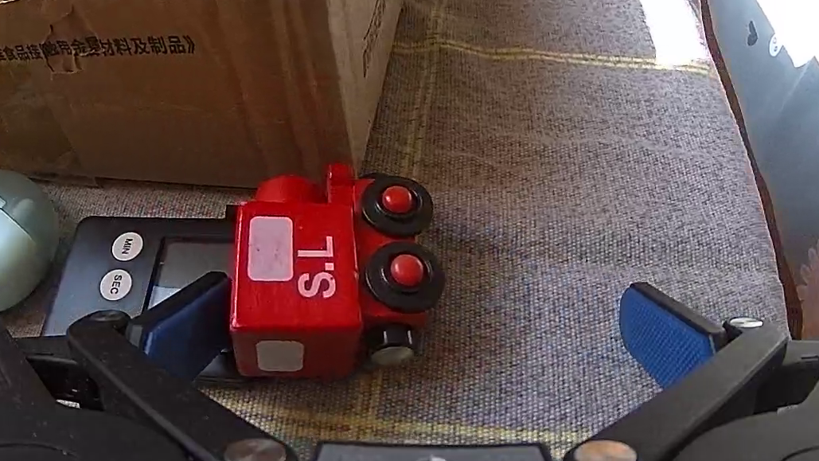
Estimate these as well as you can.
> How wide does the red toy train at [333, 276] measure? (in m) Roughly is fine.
Something like 0.04 metres.
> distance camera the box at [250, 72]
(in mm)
The box at [250, 72] sits about 145 millimetres away.
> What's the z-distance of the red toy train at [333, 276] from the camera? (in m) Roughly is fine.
0.12 metres, roughly.
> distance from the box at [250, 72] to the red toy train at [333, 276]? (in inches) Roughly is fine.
Estimated: 2 inches.
